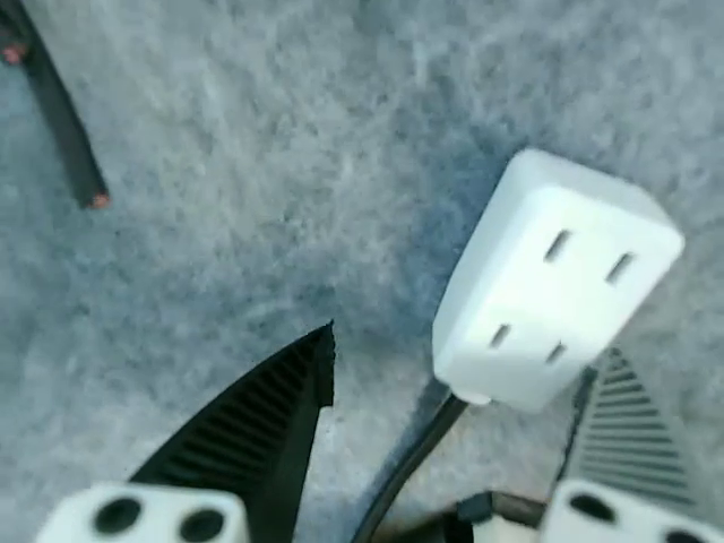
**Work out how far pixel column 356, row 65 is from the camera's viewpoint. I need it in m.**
0.119 m

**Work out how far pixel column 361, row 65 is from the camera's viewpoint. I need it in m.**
0.119 m

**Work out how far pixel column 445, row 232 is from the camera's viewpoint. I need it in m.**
0.133 m

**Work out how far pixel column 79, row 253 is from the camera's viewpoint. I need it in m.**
0.145 m

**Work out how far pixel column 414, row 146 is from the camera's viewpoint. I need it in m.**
0.125 m

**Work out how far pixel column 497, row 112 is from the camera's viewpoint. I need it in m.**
0.120 m

